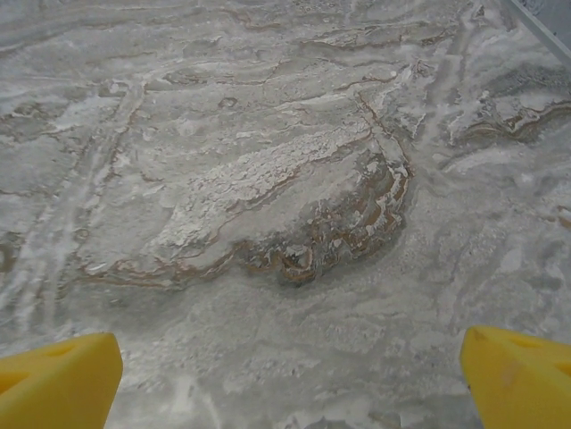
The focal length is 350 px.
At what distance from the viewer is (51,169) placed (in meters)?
0.25

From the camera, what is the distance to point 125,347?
182 mm

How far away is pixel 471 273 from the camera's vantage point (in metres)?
0.18

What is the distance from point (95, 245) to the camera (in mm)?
215

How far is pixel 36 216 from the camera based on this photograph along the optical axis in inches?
9.16

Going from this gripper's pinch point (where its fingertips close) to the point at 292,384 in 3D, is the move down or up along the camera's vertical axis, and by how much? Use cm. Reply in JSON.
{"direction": "down", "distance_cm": 4.5}

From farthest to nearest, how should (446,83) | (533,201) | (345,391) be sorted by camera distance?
(446,83) > (533,201) > (345,391)

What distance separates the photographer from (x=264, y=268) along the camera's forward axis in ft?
0.64

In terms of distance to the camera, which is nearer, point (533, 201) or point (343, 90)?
point (533, 201)

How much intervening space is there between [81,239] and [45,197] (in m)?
0.05

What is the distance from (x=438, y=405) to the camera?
0.15 meters

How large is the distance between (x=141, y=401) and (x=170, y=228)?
95 mm

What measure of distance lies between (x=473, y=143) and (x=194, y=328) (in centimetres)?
19.8

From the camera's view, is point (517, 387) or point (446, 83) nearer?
point (517, 387)

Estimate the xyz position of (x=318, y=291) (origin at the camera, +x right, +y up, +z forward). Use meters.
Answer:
(0.016, -0.040, 0.183)

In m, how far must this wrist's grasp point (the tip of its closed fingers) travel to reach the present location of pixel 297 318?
0.09

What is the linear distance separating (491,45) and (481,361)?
25.6cm

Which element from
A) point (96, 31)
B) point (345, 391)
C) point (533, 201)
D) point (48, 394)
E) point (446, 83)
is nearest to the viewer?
point (48, 394)

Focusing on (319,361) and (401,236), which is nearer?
(319,361)

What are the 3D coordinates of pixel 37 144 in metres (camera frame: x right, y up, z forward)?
(-0.193, 0.055, 0.267)

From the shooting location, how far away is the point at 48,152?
0.858 feet

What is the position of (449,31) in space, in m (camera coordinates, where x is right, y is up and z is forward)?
(0.126, 0.142, 0.268)

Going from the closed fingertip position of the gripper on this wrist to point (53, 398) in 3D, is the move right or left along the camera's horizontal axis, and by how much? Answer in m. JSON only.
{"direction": "left", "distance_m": 0.048}

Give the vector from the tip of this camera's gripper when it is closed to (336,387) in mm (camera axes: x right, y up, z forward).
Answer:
(22, -44, 67)

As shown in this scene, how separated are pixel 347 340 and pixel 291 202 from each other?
8.5cm

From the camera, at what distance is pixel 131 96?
0.917 feet

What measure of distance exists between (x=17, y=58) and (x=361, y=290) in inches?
14.97
